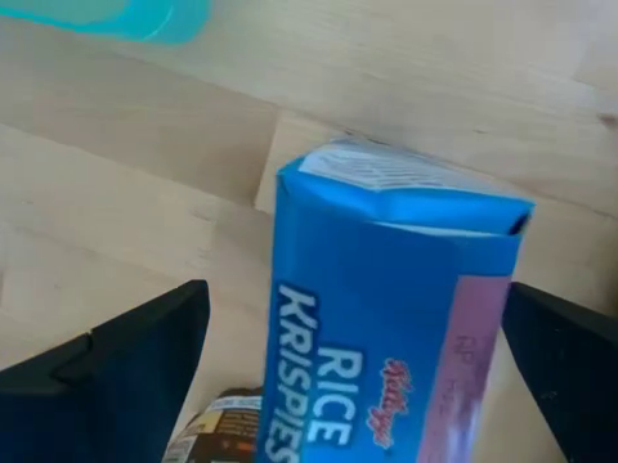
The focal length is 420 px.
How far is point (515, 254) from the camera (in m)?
0.064
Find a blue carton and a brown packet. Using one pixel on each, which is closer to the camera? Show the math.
Blue carton: at (397, 238), depth ≈ 6.1 cm
Brown packet: at (216, 437), depth ≈ 18.3 cm
Compare the depths: 6.1 < 18.3
Closer to the camera: blue carton
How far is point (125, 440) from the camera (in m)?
0.070
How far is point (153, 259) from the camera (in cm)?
20.4
